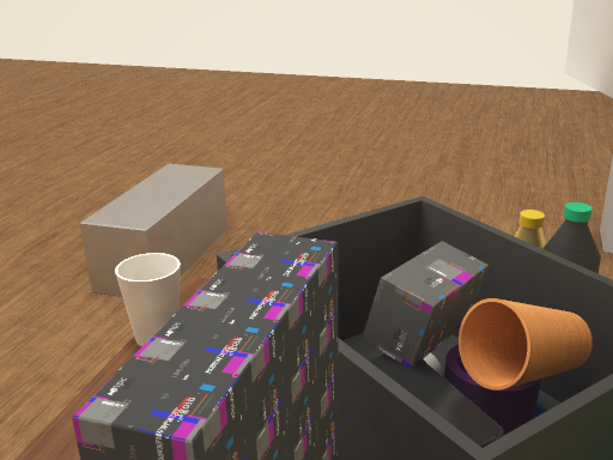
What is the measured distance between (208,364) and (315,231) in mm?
500

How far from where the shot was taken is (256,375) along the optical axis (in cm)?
34.7

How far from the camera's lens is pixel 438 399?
632 mm

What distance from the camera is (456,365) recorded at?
0.717 metres

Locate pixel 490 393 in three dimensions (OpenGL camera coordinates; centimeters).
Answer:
(18.0, -16.1, -67.9)

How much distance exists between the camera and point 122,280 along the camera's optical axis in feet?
2.871

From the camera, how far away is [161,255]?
3.065 ft

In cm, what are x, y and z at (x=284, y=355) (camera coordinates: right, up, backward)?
(-1.2, -6.8, -38.3)

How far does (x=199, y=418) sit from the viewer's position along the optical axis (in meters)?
0.300

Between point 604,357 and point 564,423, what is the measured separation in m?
0.235

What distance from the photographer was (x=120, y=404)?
311mm

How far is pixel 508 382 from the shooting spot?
62.2cm
